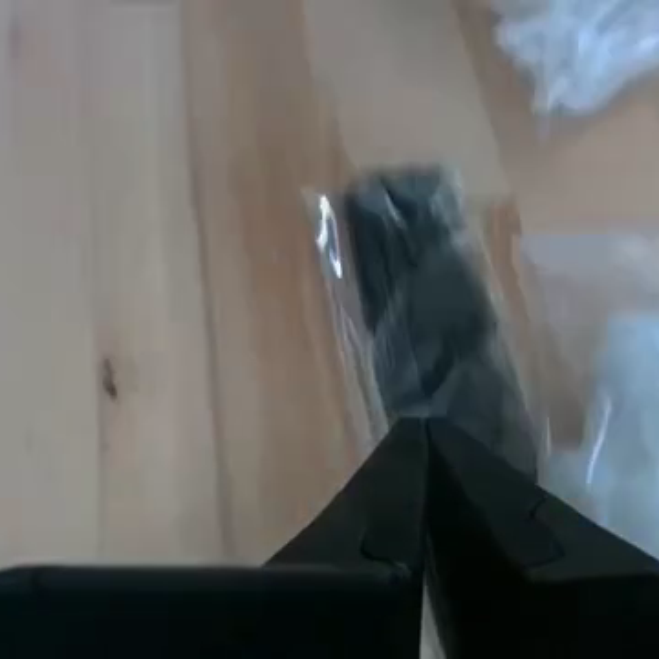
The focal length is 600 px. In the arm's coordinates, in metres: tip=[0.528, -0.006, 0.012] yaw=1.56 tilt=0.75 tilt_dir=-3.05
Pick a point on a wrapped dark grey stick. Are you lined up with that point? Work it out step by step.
Wrapped dark grey stick: at (420, 396)
Where the gripper would land if it went straight down: (433, 458)
Offset right in the picture ≈ -0.002 m
Offset up in the picture ≈ 0.013 m
Picture right, in the arm's axes = (cos(yaw), sin(yaw)) = (cos(1.56), sin(1.56)) = (0.011, 1.000)
Picture up, in the arm's axes = (-sin(yaw), cos(yaw)) = (-1.000, 0.011)
Move = offset right * picture right + offset up * picture up = -0.002 * (0.011, 1.000) + 0.013 * (-1.000, 0.011) = (-0.013, -0.002) m
New position = tip + move = (0.528, -0.006) + (-0.013, -0.002) = (0.515, -0.008) m
Length of the move = sqrt((-0.013)^2 + (-0.002)^2) = 0.013 m
Lined up (within 0.02 m)? 0.013 < 0.02, so yes
